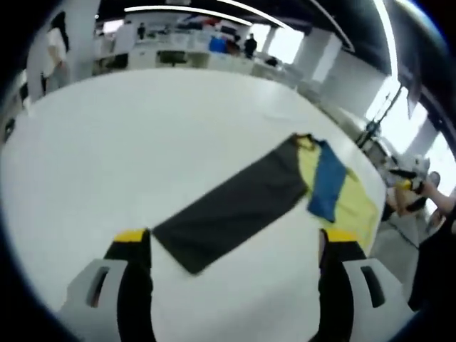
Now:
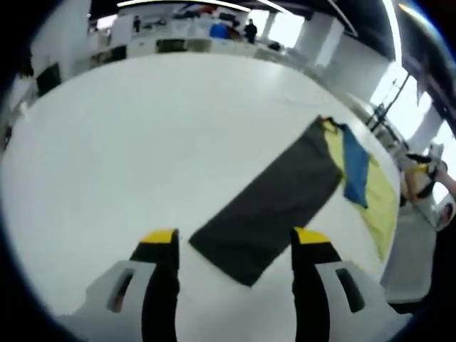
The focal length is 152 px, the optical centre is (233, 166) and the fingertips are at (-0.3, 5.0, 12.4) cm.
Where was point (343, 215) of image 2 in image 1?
[301, 227]
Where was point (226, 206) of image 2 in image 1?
[188, 210]
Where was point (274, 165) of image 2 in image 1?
[238, 177]
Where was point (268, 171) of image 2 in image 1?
[231, 182]
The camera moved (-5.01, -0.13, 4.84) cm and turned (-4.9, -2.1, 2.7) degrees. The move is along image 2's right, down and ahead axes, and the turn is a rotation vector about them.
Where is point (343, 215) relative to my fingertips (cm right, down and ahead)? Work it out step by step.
Same point in image 1: (301, 227)
Lens distortion: too large to triangulate
Depth ≈ 21.8 cm
Right of the camera ≈ 20.4 cm
Down from the camera ≈ 9.1 cm
From the fingertips = (right, down, depth) − fingertips = (20.4, 9.1, 21.8) − (-0.3, 5.0, 12.4) = (20.7, 4.1, 9.4) cm
If I closed now, would that point be between the fingertips? no
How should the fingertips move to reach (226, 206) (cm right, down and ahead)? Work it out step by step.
Same point in image 1: (188, 210)
Lens distortion: too large to triangulate
Depth ≈ 18.3 cm
Right of the camera ≈ -0.9 cm
Down from the camera ≈ 5.0 cm
From the fingertips = (right, down, depth) − fingertips = (-0.9, 5.0, 18.3) − (-0.3, 5.0, 12.4) = (-0.6, 0.0, 5.9) cm
If I closed now, would that point be between the fingertips? no
